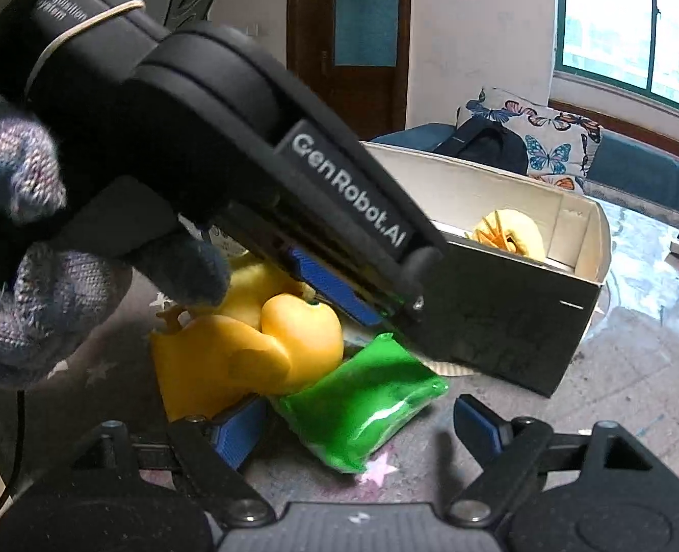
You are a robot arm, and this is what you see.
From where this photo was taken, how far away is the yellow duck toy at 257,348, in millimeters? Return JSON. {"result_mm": 152}
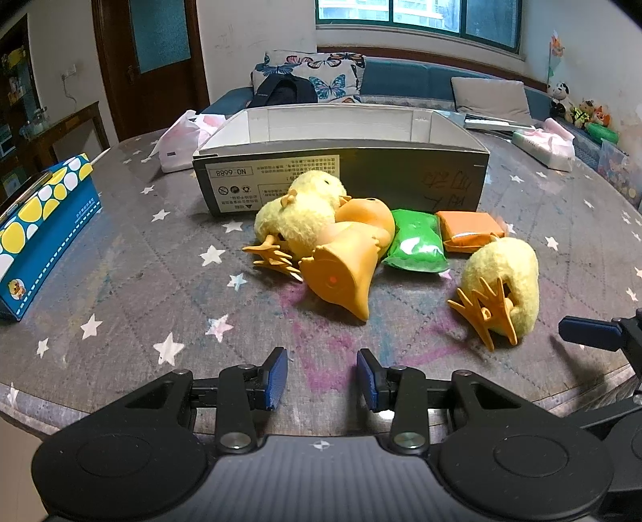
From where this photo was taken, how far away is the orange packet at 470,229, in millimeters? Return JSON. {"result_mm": 229}
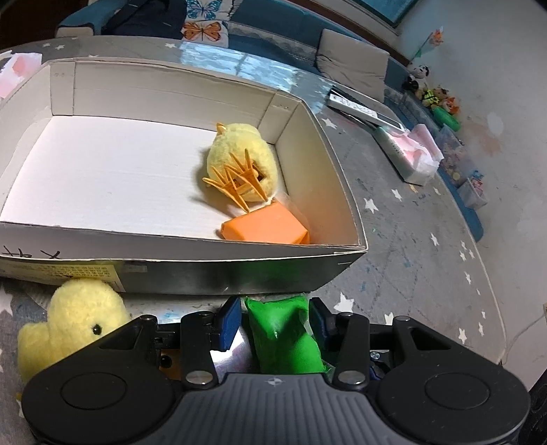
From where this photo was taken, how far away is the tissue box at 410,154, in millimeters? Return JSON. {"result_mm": 405}
